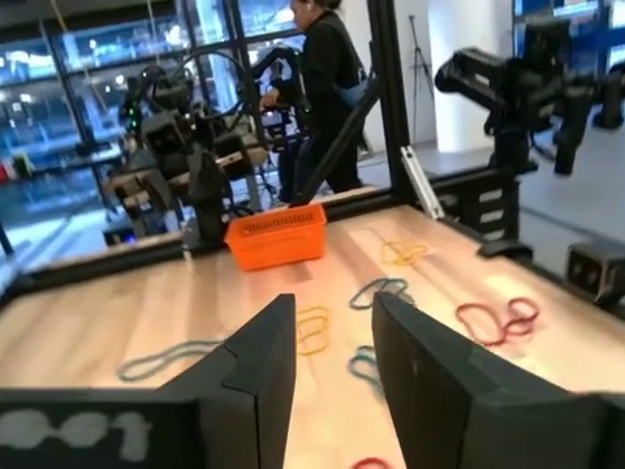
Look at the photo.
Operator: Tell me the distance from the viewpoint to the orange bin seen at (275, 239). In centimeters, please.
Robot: The camera is 62.4 centimeters from the orange bin seen at (275, 239).
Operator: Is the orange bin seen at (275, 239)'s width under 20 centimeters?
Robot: yes
